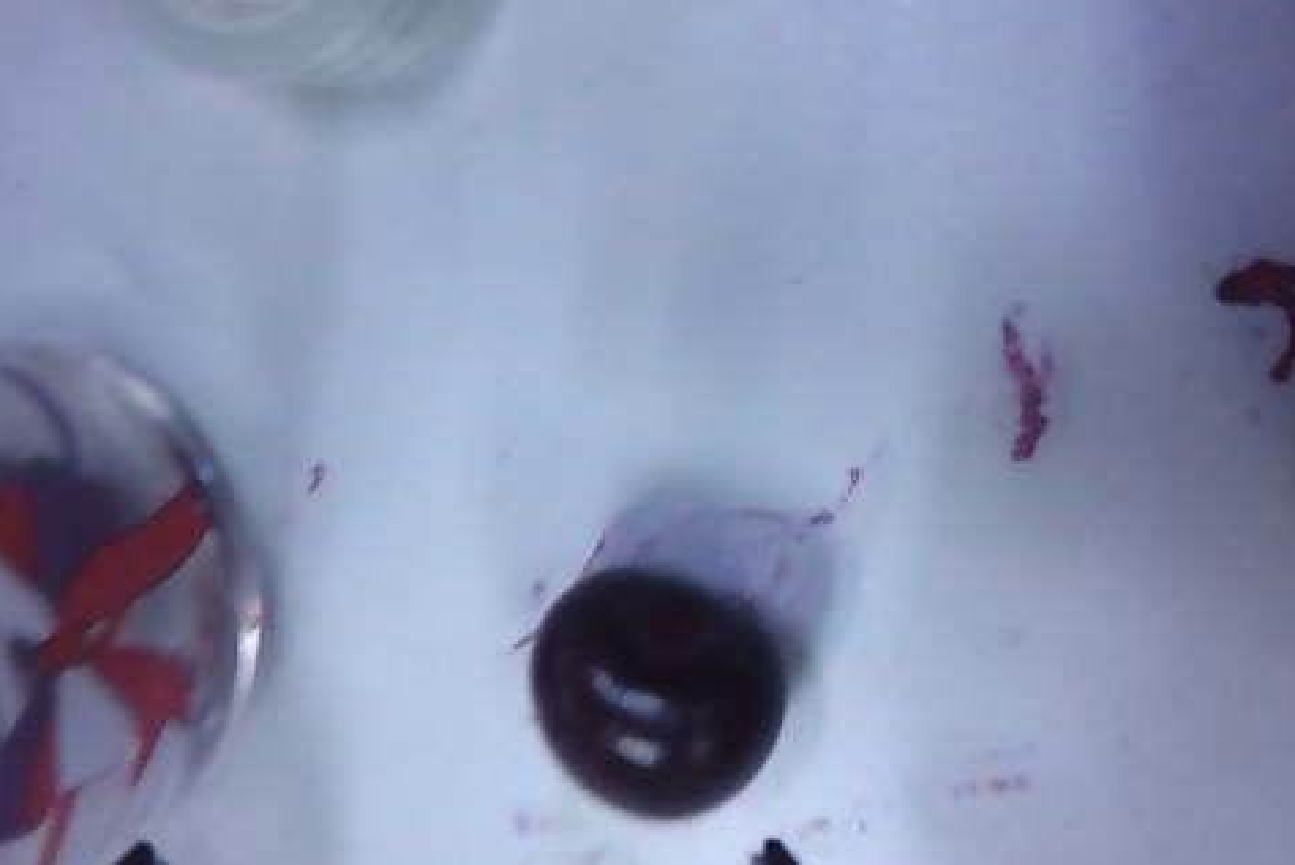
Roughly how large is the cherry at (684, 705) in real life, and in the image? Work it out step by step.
Real span ≈ 2.7 cm
Endpoints: (536, 643), (773, 742)
Span in pixels = √((773 - 536)² + (742 - 643)²) = 257 px
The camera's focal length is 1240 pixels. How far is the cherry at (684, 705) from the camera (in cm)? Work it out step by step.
Depth = focal length × real span / span in pixels = 1240 × 2.7 / 257 = 13.0 cm
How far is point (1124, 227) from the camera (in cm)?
12.3
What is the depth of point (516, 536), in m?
0.16
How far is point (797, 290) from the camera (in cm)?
13.7
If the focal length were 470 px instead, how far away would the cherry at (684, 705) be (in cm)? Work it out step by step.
Depth = focal length × real span / span in pixels = 470 × 2.7 / 257 = 4.9 cm
